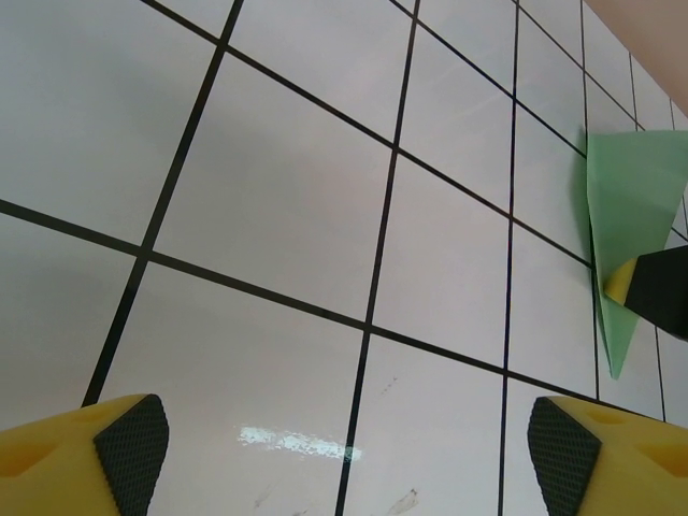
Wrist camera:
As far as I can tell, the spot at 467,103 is 278 millimetres from the camera.
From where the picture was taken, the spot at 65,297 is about 134 millimetres away.
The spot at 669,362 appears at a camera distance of 365 millimetres.
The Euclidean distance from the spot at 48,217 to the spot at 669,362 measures 454 millimetres.
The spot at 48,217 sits 136 millimetres from the camera.
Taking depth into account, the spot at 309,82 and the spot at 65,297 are 143 millimetres apart.
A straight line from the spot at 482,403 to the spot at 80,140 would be 219 millimetres long.
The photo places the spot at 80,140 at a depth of 146 millimetres.
